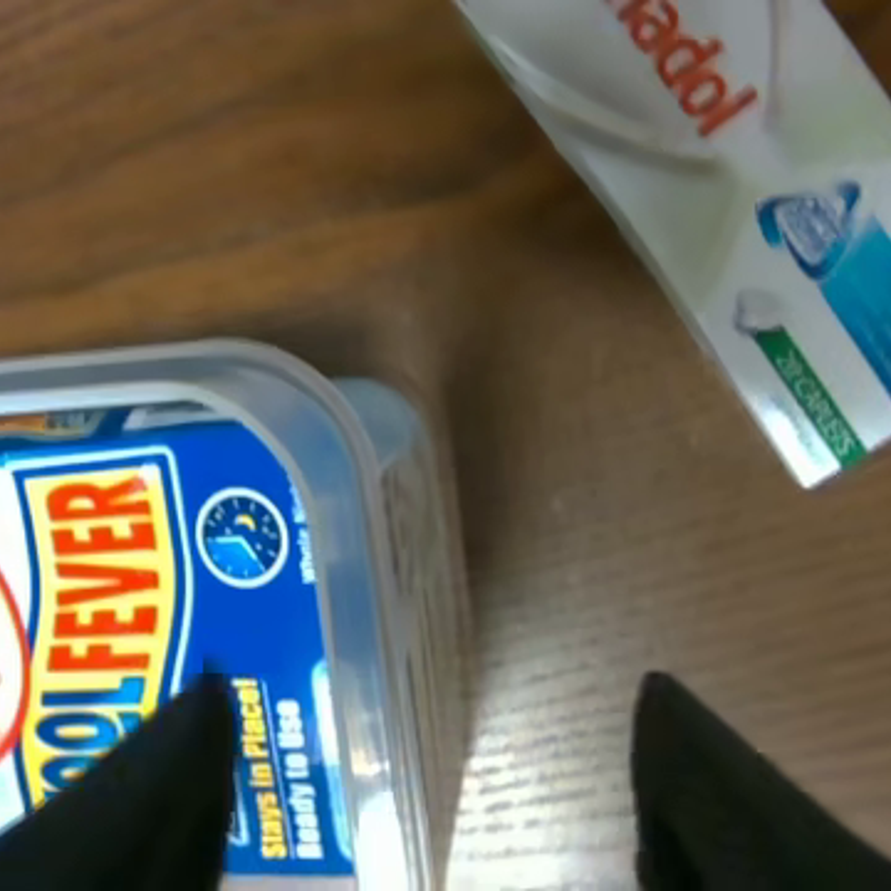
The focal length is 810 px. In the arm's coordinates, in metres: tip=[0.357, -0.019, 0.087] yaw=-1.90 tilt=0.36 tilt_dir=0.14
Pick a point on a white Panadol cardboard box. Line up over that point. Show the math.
White Panadol cardboard box: pixel (714, 107)
Spot straight below the gripper: (504, 543)
Offset right in the image ~ 0.039 m
Offset up in the image ~ 0.089 m
Image right, in the arm's axes = (cos(yaw), sin(yaw)) = (cos(-1.90), sin(-1.90)) = (-0.323, -0.946)
Image up, in the arm's axes = (-sin(yaw), cos(yaw)) = (0.946, -0.323)
Move = offset right * image right + offset up * image up = 0.039 * (-0.323, -0.946) + 0.089 * (0.946, -0.323) = (0.072, -0.066) m
Goal = tip + move = (0.357, -0.019) + (0.072, -0.066) = (0.429, -0.085) m
Length of the move = sqrt(0.072**2 + (-0.066)**2) = 0.098 m
Lined up already (within 0.02 m)? 0.098 >= 0.02, so no
